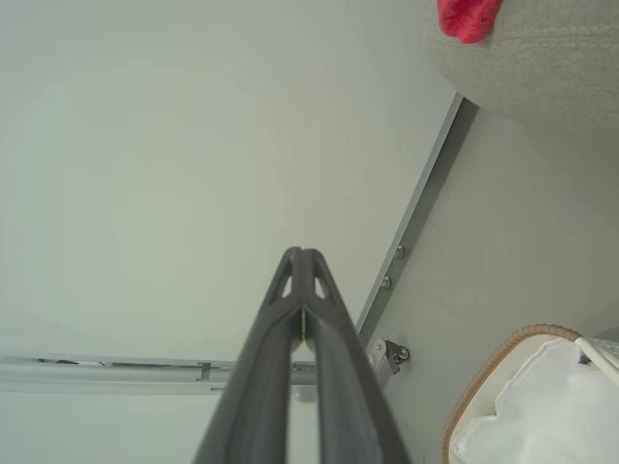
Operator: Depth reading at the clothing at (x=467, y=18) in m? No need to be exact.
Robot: Roughly 0.23 m
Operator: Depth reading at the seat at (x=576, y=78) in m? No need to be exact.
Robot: Roughly 0.19 m
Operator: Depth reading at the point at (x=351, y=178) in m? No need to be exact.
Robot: Roughly 0.68 m
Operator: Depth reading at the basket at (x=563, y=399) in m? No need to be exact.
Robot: Roughly 0.39 m
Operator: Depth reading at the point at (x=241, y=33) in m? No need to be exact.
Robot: Roughly 0.51 m
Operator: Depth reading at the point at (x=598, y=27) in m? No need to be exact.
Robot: Roughly 0.16 m
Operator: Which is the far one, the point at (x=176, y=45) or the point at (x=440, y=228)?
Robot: The point at (x=440, y=228)
